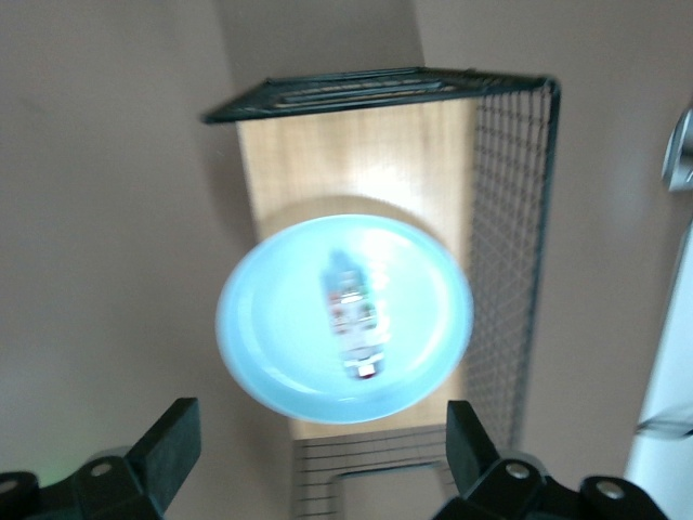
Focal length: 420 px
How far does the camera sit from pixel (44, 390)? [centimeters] About 52.5 centimeters.
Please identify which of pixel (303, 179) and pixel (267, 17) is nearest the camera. Pixel (303, 179).
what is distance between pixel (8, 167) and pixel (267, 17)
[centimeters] About 29.6 centimeters.
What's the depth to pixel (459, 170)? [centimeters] About 28.9 centimeters.
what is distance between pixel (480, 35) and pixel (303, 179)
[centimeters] About 24.7 centimeters.
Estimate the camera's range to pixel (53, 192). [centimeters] About 42.5 centimeters.
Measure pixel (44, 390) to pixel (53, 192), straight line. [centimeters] About 26.6 centimeters.
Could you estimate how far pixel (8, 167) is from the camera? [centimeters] About 41.2 centimeters.
